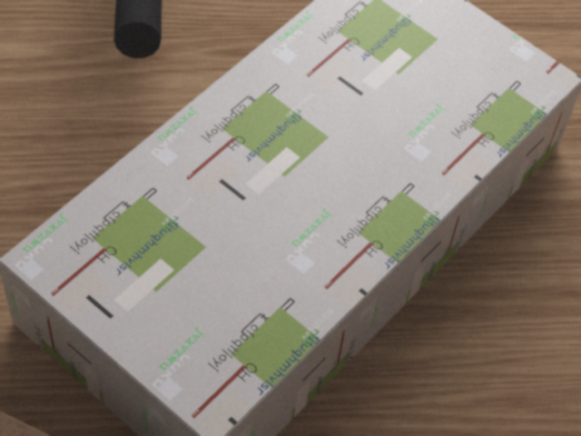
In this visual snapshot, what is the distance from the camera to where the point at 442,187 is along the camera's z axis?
0.598m

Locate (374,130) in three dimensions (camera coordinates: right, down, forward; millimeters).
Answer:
(38, -40, 613)

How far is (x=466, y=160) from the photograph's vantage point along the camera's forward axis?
607 mm

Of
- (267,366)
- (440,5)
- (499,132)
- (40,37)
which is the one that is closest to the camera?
(267,366)

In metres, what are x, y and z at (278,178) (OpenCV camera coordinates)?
(-0.005, -0.018, 0.596)

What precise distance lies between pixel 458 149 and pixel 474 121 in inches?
0.72

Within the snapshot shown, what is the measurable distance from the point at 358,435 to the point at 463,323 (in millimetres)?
77

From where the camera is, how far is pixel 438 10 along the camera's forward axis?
25.79 inches

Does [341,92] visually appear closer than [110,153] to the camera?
Yes

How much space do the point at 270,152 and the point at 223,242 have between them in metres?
0.052

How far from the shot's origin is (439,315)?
0.628m

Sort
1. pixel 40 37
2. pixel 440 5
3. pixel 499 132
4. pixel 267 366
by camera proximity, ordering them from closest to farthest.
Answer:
1. pixel 267 366
2. pixel 499 132
3. pixel 440 5
4. pixel 40 37

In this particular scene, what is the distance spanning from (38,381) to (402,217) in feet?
0.582

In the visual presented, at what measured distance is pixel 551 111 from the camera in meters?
0.626

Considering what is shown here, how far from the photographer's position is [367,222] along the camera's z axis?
0.586m

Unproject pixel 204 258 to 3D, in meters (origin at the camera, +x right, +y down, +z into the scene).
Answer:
(-0.036, 0.017, 0.571)

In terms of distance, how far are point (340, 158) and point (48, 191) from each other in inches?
5.87

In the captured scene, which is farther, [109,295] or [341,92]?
[341,92]

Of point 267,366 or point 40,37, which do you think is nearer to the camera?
point 267,366

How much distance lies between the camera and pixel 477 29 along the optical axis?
65.0 cm

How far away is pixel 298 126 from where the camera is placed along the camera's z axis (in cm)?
61.2

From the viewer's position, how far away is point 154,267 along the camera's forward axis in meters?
0.568

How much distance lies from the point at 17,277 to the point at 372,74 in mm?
191
